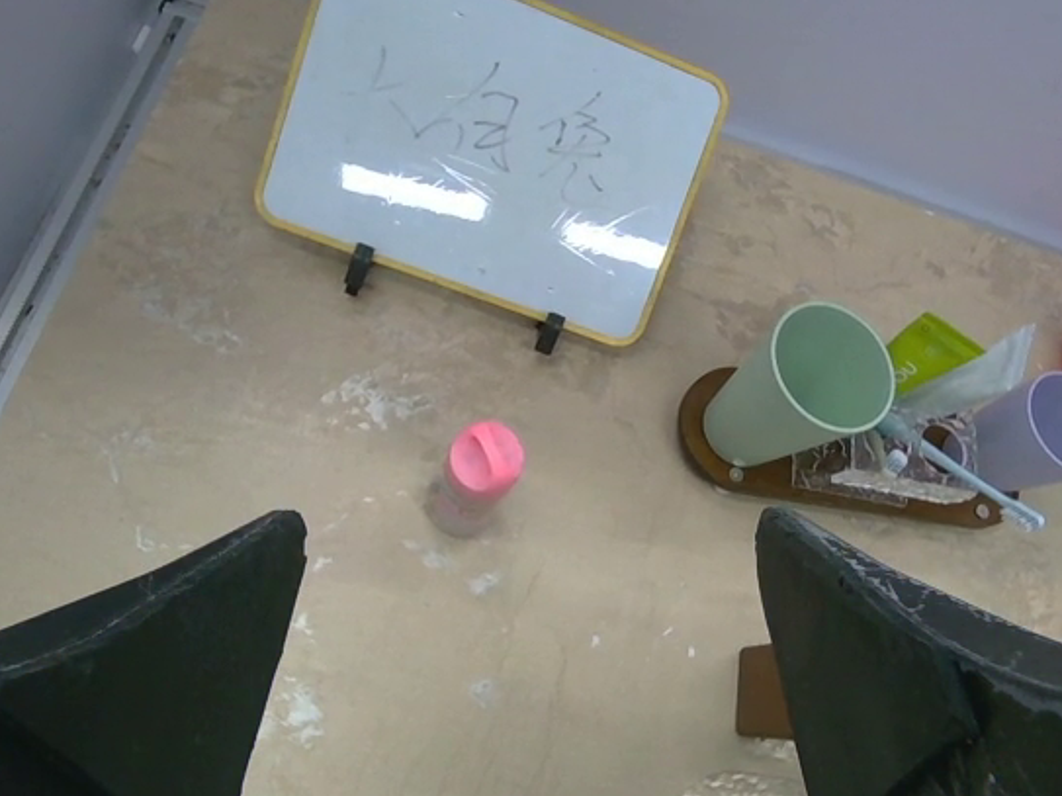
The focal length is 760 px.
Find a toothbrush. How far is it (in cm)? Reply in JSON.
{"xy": [1019, 513], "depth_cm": 47.8}
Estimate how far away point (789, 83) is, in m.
0.68
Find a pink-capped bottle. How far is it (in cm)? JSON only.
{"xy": [486, 460], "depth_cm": 41.3}
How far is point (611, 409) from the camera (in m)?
0.59
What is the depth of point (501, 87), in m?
0.54
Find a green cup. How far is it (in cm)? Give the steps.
Position in the image: (816, 386)
Edges: (709, 407), (886, 351)
Size in the image = √((886 − 709)² + (407 − 351)²) = 186 px
Physical size ≈ 12.6 cm
Distance = focal length × physical size / size in the image = 760 × 12.6 / 186 = 51.5 cm
